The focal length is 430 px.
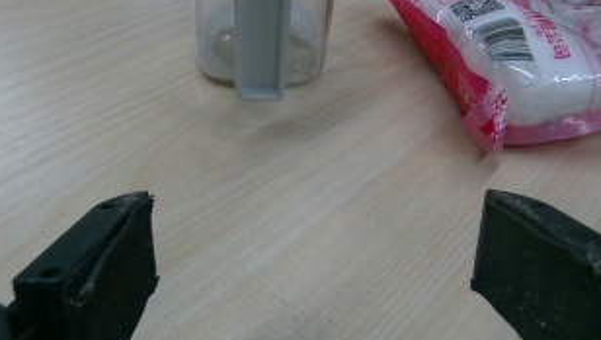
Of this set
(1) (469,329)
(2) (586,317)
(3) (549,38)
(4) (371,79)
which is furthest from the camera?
(4) (371,79)

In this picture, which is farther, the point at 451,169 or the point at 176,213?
the point at 451,169

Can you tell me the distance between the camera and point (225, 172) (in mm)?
189

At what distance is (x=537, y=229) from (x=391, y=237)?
0.332 feet

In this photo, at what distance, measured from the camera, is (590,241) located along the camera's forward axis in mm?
69

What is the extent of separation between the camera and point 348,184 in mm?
192

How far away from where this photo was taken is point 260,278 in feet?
0.51

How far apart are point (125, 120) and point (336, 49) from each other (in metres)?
0.14

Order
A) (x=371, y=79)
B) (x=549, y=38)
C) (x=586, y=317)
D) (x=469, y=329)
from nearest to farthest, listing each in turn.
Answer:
1. (x=586, y=317)
2. (x=469, y=329)
3. (x=549, y=38)
4. (x=371, y=79)

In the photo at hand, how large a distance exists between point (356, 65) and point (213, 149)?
0.11 meters

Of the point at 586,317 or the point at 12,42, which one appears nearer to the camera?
the point at 586,317

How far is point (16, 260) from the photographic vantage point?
14.9 centimetres

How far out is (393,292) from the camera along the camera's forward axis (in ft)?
0.52

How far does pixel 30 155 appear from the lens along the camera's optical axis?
0.18 metres

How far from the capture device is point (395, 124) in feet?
0.74

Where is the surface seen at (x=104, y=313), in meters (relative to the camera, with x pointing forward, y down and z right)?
(0.071, 0.025, -0.034)

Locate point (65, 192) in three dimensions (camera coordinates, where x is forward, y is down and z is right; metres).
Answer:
(0.172, 0.009, -0.098)

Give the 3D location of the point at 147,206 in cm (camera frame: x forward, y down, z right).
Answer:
(9.3, 0.8, -3.4)

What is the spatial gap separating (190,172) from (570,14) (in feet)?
0.77

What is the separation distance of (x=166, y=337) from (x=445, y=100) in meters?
0.19

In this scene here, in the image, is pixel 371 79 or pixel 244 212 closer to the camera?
pixel 244 212

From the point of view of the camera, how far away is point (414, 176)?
0.20m

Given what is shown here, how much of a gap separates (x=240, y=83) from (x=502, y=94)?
0.387 ft
